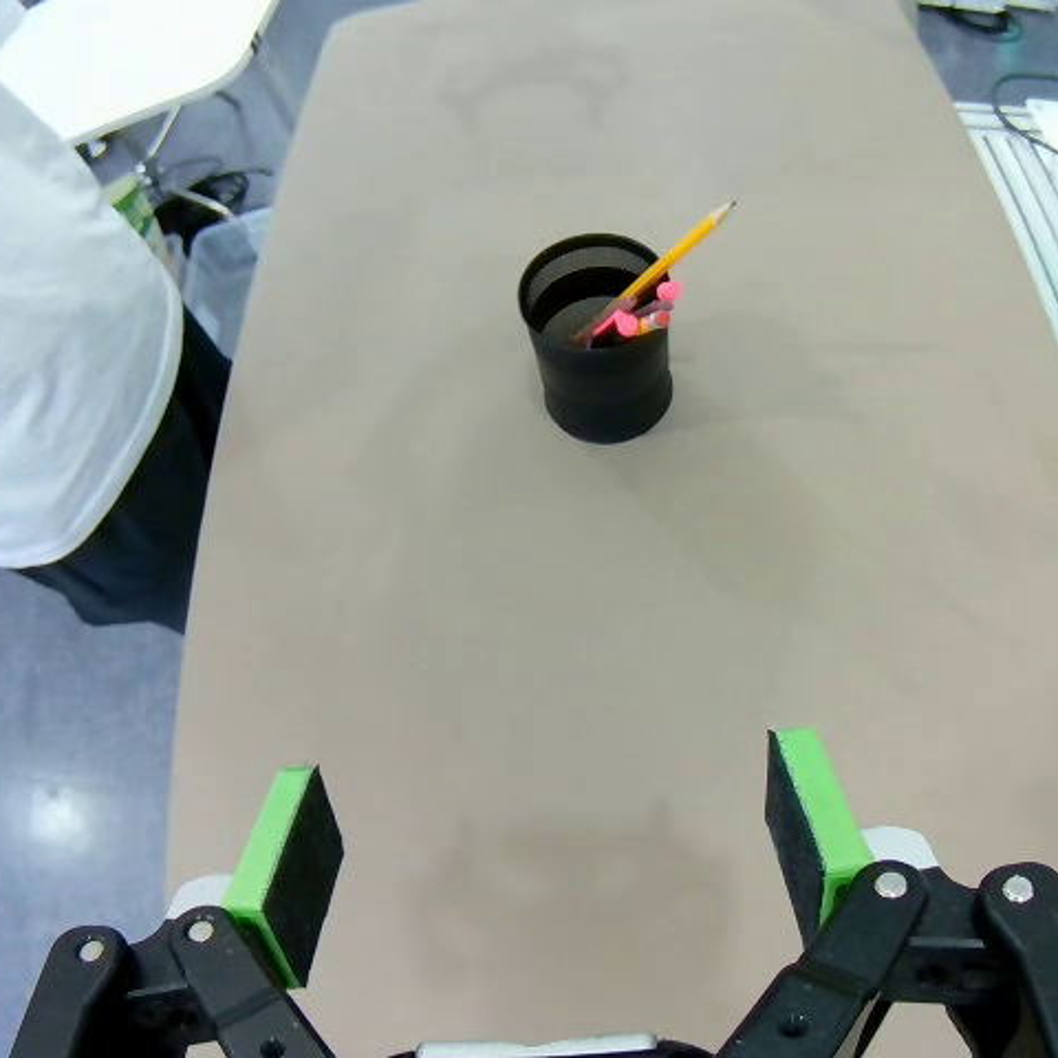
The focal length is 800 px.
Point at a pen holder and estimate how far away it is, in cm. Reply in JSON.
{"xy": [605, 391], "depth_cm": 43.7}
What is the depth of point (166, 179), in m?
2.107
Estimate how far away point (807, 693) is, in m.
0.419
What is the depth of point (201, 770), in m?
0.458
